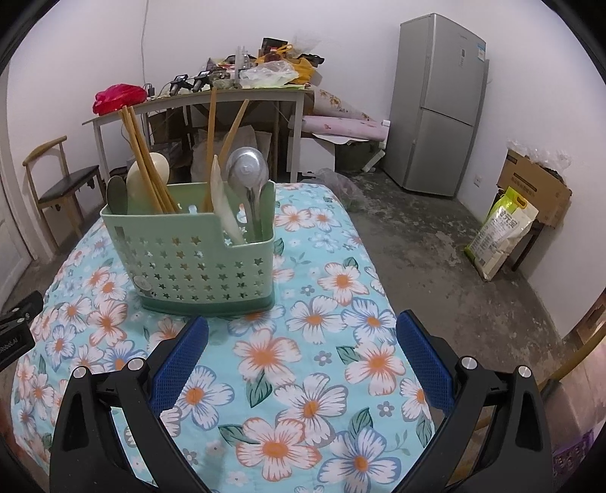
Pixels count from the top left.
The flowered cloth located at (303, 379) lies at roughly twenty-one centimetres from the camera.
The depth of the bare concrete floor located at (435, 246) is one hundred twenty-five centimetres.
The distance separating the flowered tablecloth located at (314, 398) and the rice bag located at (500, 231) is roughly one hundred thirty-three centimetres.
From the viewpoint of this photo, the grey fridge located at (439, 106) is one hundred thirty centimetres away.
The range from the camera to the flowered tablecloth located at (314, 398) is nineteen centimetres.
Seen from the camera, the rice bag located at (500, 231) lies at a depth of ninety-three centimetres.
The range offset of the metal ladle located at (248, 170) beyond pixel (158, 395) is seventeen centimetres.
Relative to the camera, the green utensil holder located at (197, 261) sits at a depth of twenty-one centimetres.
